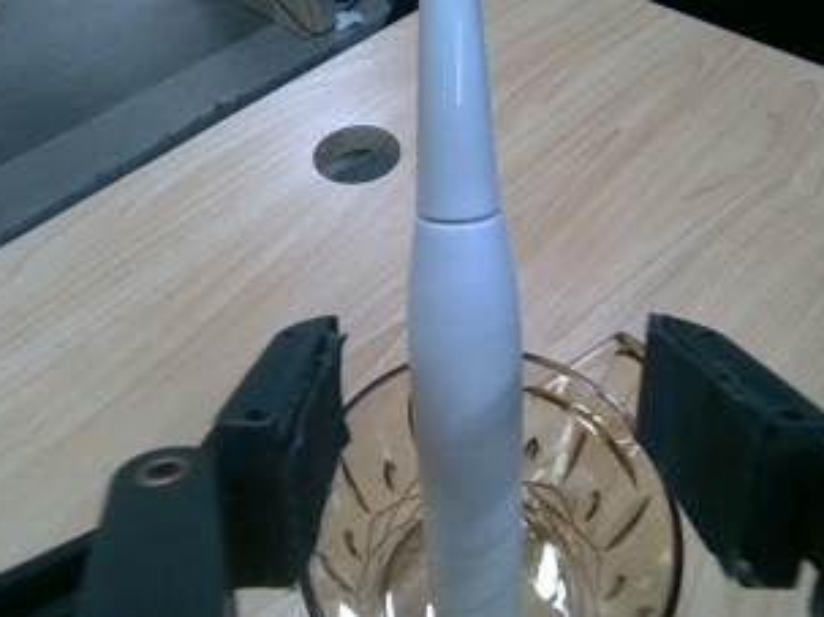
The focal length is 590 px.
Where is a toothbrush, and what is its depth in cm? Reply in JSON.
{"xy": [463, 284], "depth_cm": 10.0}
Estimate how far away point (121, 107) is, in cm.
134.9
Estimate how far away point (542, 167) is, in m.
0.318
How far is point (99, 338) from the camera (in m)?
0.266
